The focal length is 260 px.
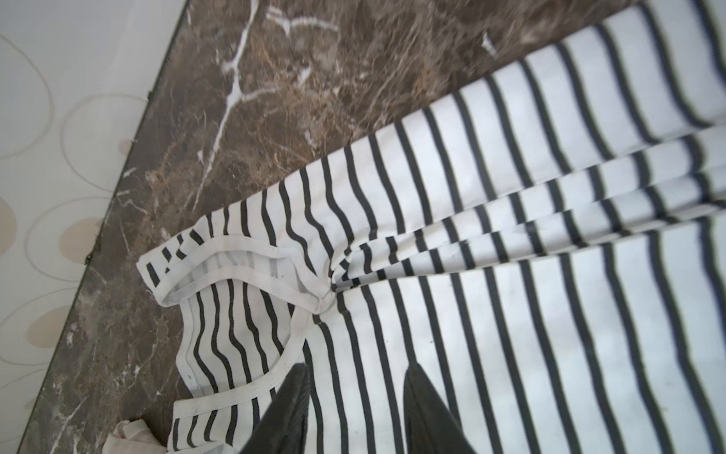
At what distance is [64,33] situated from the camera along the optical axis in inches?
8.51

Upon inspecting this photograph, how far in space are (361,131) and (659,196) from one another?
0.165 metres

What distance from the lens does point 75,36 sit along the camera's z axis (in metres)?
0.222

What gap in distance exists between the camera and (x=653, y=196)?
13.7 cm

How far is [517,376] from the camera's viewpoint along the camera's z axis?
0.151 meters

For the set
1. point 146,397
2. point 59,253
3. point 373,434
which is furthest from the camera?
point 59,253

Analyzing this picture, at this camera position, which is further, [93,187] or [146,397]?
[93,187]

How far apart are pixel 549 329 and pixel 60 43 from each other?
416 millimetres

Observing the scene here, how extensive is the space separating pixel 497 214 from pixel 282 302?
0.159 meters

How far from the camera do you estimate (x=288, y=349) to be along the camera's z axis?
196 mm

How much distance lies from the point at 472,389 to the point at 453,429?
0.111 metres

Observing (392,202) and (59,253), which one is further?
(59,253)

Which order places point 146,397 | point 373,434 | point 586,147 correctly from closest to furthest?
point 586,147, point 373,434, point 146,397

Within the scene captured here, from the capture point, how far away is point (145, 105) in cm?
28.2

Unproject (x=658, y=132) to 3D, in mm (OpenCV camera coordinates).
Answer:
(149, -45, 137)

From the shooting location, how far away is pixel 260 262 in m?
0.204

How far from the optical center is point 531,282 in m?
0.150

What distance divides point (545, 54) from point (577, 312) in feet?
0.444

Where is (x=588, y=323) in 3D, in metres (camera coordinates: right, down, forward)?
(0.119, 0.048, 0.142)

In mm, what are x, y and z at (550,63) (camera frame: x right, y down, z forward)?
(106, -87, 152)

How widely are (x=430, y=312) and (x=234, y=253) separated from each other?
15.7 centimetres

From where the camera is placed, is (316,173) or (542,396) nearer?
(542,396)

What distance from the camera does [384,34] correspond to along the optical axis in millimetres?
183
